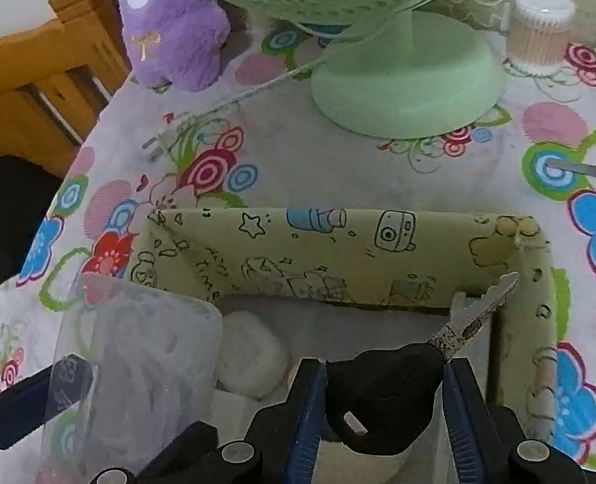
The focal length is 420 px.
Query: Taking the point at x=342, y=302 as the reference, how far behind it is the point at x=42, y=75 in depth?
Result: 30 centimeters
Query: Does the camera see the point at x=22, y=225 from a shorter distance than the point at x=245, y=258? Yes or no?
Result: no
Query: Which object has the greater depth, the point at x=266, y=337 or the point at x=28, y=286?
Result: the point at x=28, y=286
Query: From this vantage point, how far off is the point at x=79, y=170?
Result: 43 centimeters
Query: Estimate the true distance between the point at x=79, y=170 and the point at x=342, y=302.
Result: 34 centimeters
